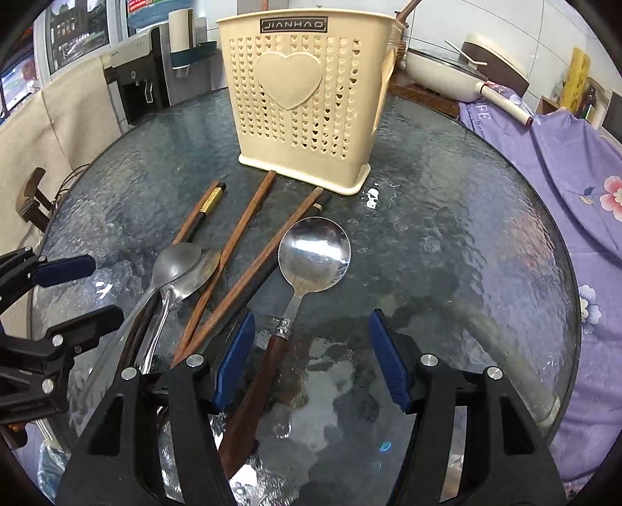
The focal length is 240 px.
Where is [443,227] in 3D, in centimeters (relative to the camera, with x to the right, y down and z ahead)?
(12.2, -2.1, 19.6)

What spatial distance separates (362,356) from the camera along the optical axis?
129 millimetres

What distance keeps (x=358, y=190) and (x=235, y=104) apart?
0.140m

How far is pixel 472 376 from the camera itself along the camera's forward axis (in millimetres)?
65

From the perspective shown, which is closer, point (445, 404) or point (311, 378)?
point (445, 404)

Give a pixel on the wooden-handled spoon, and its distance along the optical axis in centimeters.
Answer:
[311,253], 14.9 centimeters

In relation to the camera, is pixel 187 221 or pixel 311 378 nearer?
pixel 311 378

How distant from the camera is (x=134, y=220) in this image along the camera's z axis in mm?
186

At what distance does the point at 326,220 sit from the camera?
158 millimetres

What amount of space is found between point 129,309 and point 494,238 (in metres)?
0.332

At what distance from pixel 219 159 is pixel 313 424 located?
26.3 cm

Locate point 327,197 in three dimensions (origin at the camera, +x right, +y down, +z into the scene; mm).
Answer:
(15, -47, 208)

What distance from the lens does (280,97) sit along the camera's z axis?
0.525 feet

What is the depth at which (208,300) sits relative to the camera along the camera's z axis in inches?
5.68

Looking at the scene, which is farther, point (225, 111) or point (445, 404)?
point (225, 111)

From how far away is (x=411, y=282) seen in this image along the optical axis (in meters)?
0.160

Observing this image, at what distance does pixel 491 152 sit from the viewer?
1.080ft

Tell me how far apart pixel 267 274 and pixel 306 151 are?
0.366ft
